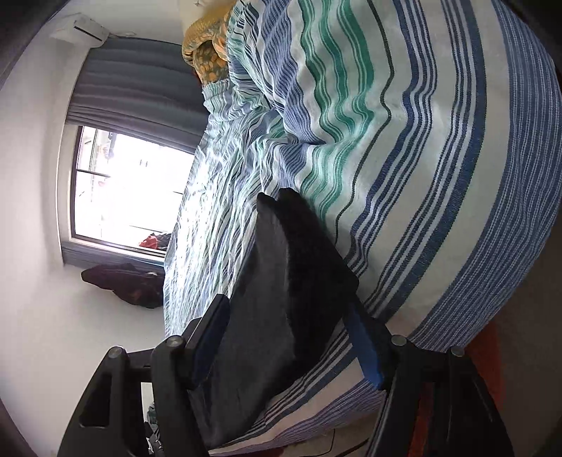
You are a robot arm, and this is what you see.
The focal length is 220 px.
Distance between the spot at (138,256) and the spot at (379,303) please
Measure in mm.

~3525 millimeters

how far away is the spot at (119,171) from the camera in this shot
Measure in mm.

~2249 millimeters

Do you think the spot at (193,92) or the spot at (379,303) is closer to the camera?

The spot at (379,303)

what's the real distance the spot at (338,101) to the spot at (331,104)
Measure in mm.

~7 millimeters

